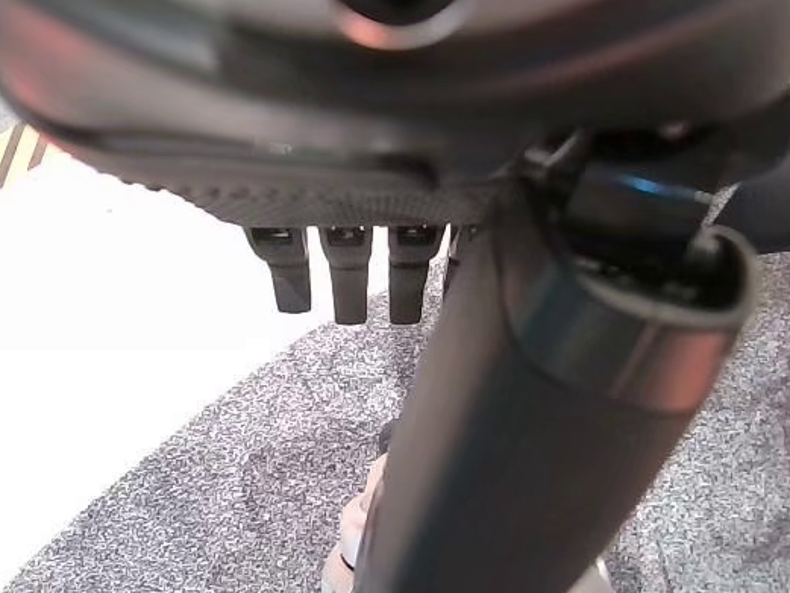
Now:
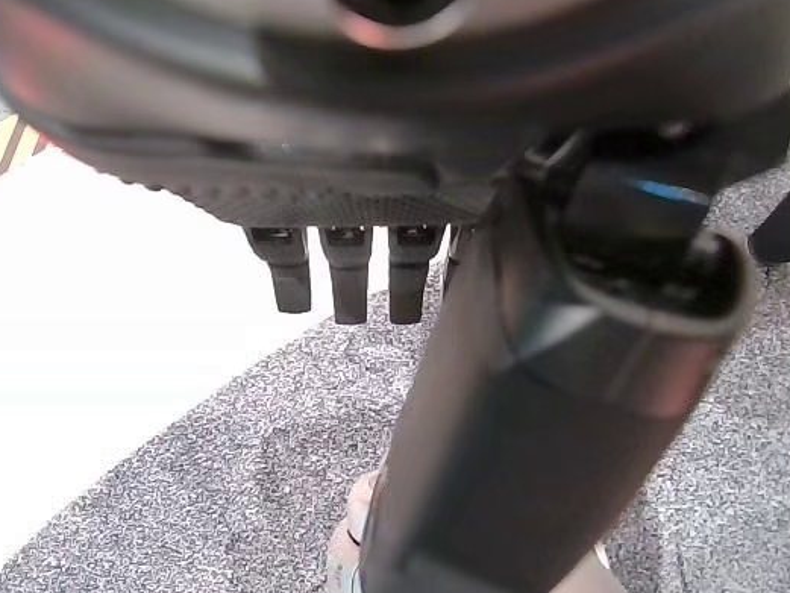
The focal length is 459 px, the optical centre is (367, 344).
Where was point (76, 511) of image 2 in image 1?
[50, 556]
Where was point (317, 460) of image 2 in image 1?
[296, 484]
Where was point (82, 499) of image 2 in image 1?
[56, 543]
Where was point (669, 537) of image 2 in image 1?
[649, 535]
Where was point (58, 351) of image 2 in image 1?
[23, 391]
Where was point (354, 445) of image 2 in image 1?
[332, 466]
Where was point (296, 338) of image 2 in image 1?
[267, 362]
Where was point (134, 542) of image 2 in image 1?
[111, 583]
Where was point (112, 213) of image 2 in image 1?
[74, 247]
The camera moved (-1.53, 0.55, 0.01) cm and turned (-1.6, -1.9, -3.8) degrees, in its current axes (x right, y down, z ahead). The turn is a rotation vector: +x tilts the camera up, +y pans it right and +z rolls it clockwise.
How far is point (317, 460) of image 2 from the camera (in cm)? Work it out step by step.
Match in image 1: (296, 484)
Lens distortion: small
With the camera's turn undone = (296, 484) rotated by (1.6, 1.9, 3.8) degrees = (303, 465)
Shift in x = 303 − 317 = -14 px
Pixels from centre = 303 − 367 = -64 px
Depth = (focal length × move right − pixels from centre × move ahead) ÷ shift = (459 × (-1.53) − (-64) × 0.01) ÷ (-14) = (-702.27 − (-0.64)) ÷ (-14) = -701.63 ÷ (-14) = 50.1 cm
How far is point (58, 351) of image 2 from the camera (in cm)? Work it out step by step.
Match in image 1: (23, 391)
Lens distortion: small
With the camera's turn undone = (23, 391) rotated by (1.6, 1.9, 3.8) degrees = (45, 355)
Shift in x = 45 − 58 = -13 px
Pixels from centre = 45 − 367 = -322 px
Depth = (focal length × move right − pixels from centre × move ahead) ÷ shift = (459 × (-1.53) − (-322) × 0.01) ÷ (-13) = (-702.27 − (-3.22)) ÷ (-13) = -699.05 ÷ (-13) = 53.8 cm
